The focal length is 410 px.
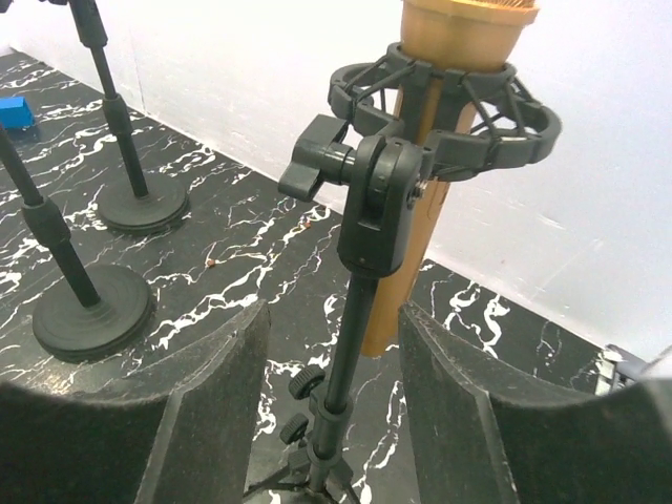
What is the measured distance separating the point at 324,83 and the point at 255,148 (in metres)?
0.166

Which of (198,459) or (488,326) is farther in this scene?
(488,326)

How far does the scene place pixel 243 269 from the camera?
481mm

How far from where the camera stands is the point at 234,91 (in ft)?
1.817

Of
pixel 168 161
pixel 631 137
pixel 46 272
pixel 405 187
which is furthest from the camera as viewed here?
pixel 168 161

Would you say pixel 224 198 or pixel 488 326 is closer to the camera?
pixel 488 326

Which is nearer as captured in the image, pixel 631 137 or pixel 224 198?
pixel 631 137

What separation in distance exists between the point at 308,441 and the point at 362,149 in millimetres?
216

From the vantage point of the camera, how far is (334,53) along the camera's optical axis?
1.445ft

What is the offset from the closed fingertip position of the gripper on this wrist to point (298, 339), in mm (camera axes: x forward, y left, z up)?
(275, 37, -66)

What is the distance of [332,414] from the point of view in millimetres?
209

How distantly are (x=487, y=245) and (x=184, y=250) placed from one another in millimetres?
357

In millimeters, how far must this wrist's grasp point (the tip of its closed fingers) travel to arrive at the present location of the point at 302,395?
92

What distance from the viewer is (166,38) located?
1.855ft

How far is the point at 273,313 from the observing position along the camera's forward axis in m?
0.443

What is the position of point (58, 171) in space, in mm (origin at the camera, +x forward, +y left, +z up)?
(566, 387, 117)

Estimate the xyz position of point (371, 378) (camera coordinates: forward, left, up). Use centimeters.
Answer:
(40.2, -3.4, -12.0)

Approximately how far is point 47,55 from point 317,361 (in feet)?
2.579

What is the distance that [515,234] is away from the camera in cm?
44.9

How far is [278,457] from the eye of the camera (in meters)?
0.344

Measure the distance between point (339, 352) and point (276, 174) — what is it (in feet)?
1.518

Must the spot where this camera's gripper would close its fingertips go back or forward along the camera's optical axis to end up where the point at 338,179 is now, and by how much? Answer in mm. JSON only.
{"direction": "back", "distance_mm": 41}

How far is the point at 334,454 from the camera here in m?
0.244

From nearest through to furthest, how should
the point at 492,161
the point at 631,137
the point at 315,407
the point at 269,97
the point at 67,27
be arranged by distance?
the point at 492,161, the point at 315,407, the point at 631,137, the point at 269,97, the point at 67,27

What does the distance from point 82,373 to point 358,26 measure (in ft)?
1.396

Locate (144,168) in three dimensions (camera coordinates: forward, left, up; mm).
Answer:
(589, 277, 126)

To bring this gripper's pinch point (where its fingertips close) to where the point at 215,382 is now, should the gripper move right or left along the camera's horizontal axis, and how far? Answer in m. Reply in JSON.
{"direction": "left", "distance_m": 0.023}
